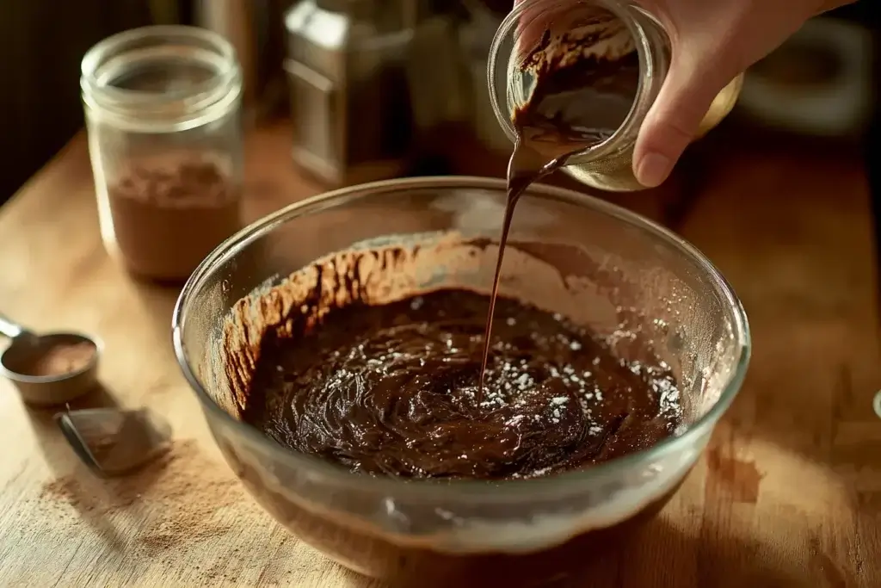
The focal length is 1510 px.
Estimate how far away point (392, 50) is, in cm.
88.7
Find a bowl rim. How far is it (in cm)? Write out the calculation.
Pixel: (463, 484)
Edge pixels: (172, 317), (744, 369)
Size in pixels = sqrt((744 - 172)^2 + (369 - 317)^2) = 574 px
Physical size: about 23.3 cm
Distance = focal length * physical size / size in pixels = 1510 * 23.3 / 574 = 61.3 cm
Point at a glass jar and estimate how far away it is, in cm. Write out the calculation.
Pixel: (165, 146)
Edge pixels: (159, 27), (169, 281)
Size in pixels = sqrt((169 - 159)^2 + (281 - 27)^2) = 254 px
Physical size: about 13.9 cm
Distance = focal length * physical size / size in pixels = 1510 * 13.9 / 254 = 82.6 cm
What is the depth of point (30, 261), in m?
0.843
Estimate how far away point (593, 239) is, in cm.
75.8
